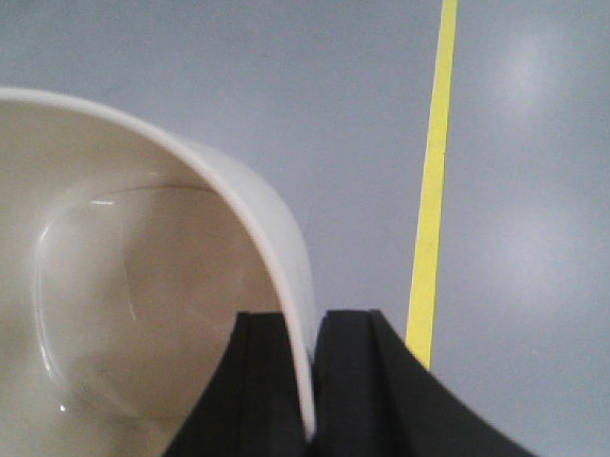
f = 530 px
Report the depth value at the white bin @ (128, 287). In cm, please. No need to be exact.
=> Around 19 centimeters.
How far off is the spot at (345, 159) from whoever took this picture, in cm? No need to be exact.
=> 148 centimeters.
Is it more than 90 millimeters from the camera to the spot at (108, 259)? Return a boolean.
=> true
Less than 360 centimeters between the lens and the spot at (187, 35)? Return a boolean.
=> true
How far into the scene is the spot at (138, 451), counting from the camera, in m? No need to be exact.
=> 0.18 meters from the camera.
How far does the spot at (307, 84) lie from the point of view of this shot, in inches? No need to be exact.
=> I'd say 67 inches.
